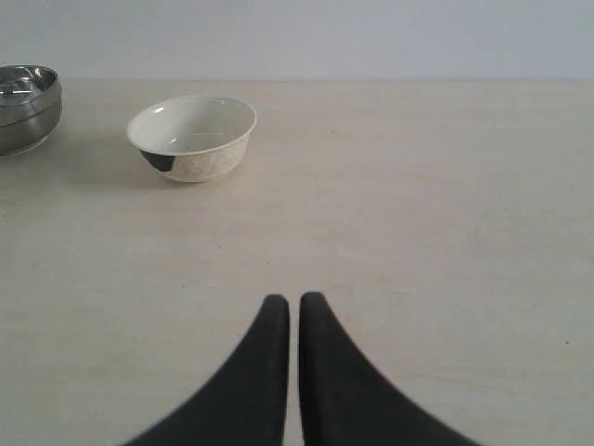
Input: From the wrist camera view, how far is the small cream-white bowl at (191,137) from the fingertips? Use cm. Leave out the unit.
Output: 41.3
